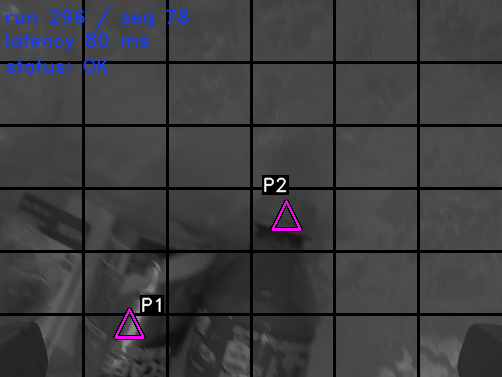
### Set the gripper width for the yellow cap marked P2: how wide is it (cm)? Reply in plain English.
1.7 centimetres wide.

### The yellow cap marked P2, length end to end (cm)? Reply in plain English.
Probably 2.8 centimetres.

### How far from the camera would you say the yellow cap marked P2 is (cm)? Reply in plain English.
The camera is 20.9 centimetres from the yellow cap marked P2.

